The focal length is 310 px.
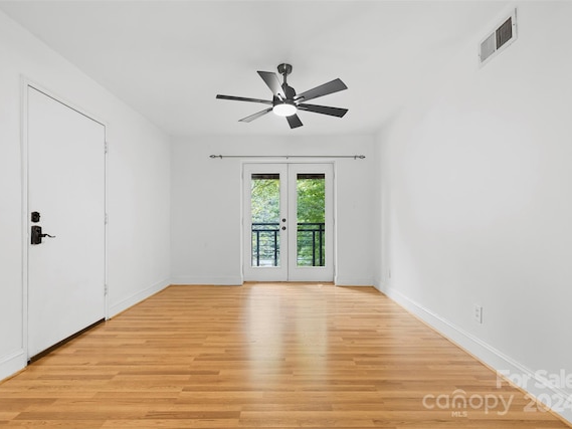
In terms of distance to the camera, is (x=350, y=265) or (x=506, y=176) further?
(x=350, y=265)

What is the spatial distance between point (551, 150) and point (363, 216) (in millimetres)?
3426

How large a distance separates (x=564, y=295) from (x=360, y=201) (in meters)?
3.55

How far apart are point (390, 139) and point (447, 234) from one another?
1972mm

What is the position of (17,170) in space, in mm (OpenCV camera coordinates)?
(-1924, -316, 2179)

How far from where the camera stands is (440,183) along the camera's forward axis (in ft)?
9.73

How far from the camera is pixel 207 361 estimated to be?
2.34 m

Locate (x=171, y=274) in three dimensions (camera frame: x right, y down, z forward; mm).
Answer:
(-1916, 1007, 5141)

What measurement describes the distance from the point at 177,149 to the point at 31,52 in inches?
113

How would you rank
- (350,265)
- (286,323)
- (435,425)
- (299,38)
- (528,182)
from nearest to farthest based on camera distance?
(435,425), (528,182), (299,38), (286,323), (350,265)

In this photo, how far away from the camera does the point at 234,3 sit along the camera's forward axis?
6.65ft

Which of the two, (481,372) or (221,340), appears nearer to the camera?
(481,372)

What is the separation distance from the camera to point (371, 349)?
258cm

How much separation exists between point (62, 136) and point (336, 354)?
2948mm

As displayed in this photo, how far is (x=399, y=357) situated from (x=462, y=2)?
2.54 meters

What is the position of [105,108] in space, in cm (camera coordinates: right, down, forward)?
(-196, -115, 332)

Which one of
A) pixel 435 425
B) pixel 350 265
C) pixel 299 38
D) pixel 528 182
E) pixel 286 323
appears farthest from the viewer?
pixel 350 265

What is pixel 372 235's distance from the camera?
5131 millimetres

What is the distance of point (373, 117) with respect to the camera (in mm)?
4289

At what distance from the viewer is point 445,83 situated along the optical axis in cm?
290

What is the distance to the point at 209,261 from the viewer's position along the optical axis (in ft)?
17.0

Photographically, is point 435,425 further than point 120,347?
No

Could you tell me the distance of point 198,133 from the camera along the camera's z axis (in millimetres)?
5021
